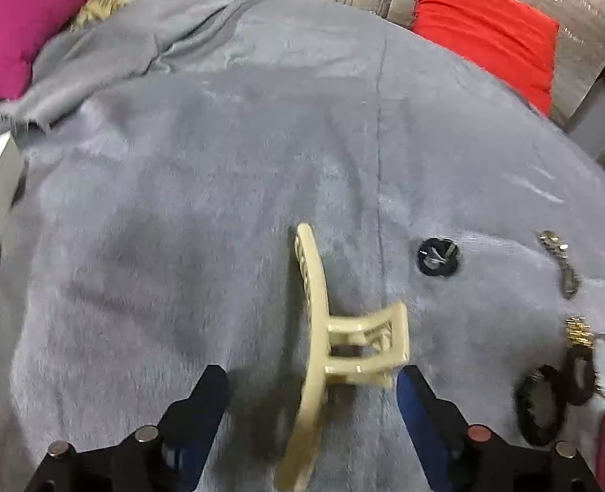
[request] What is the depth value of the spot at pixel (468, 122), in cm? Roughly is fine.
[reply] ~38 cm
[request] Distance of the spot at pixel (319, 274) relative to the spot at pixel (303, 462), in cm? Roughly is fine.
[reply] ~8 cm
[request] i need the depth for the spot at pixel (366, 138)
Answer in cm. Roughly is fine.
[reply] ~29 cm
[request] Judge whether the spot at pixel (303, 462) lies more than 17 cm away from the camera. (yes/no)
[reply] No
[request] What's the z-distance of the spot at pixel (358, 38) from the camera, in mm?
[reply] ~404 mm
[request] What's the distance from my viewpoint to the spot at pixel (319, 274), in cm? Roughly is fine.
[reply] ~15 cm
